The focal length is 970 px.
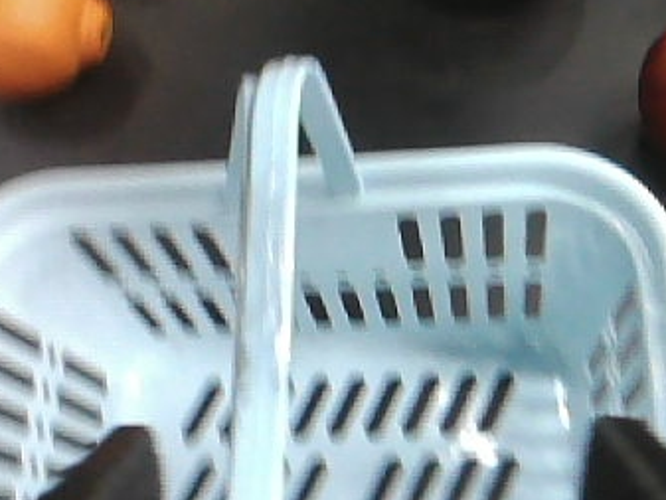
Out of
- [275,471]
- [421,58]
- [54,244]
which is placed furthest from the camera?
[421,58]

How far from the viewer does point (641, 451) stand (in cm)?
10.5

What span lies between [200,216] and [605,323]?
0.535 ft

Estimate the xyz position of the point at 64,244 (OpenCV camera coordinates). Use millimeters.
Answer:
(-104, -2, 383)

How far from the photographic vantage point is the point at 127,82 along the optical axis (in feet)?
1.948

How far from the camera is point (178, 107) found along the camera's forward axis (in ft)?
1.896

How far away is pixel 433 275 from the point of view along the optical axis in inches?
15.94

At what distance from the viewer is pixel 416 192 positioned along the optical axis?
35.7 cm

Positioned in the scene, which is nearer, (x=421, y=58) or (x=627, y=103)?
(x=627, y=103)

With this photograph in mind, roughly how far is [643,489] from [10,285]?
1.056ft

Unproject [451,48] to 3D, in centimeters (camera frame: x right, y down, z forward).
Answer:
(6.9, -11.7, 56.5)

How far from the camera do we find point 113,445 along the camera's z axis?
11.0cm

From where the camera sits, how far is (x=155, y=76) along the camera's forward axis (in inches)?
23.26

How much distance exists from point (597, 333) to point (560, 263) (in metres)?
0.042

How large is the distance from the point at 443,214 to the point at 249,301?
14.7 centimetres

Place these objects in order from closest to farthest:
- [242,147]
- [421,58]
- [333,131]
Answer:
[242,147] < [333,131] < [421,58]

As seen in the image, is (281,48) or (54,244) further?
(281,48)

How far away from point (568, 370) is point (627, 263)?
0.350 feet

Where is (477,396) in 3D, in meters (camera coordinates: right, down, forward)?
(0.067, 0.068, 0.453)

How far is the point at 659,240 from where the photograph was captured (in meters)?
0.329

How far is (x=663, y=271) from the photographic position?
1.073 feet

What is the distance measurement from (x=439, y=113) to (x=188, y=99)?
149 mm

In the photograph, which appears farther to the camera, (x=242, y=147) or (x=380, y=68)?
(x=380, y=68)
